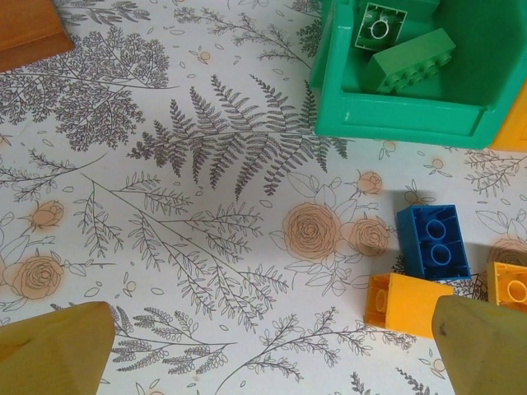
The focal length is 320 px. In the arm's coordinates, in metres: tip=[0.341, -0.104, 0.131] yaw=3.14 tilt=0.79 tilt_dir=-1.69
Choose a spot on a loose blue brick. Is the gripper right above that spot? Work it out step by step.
Loose blue brick: at (434, 240)
Spot straight below the gripper: (250, 312)
Offset right in the image ≈ 0.119 m
Offset up in the image ≈ 0.041 m
Image right, in the arm's axes = (cos(yaw), sin(yaw)) = (cos(3.14), sin(3.14)) = (-1.000, 0.002)
Image up, in the arm's axes = (-sin(yaw), cos(yaw)) = (-0.002, -1.000)
Move = offset right · image right + offset up · image up = 0.119 · (-1.000, 0.002) + 0.041 · (-0.002, -1.000) = (-0.119, -0.041) m
New position = tip + move = (0.341, -0.104) + (-0.119, -0.041) = (0.222, -0.145) m
Length of the move = √((-0.119)² + (-0.041)²) = 0.126 m
Lined up (within 0.02 m)? 0.126 ≥ 0.02, so no
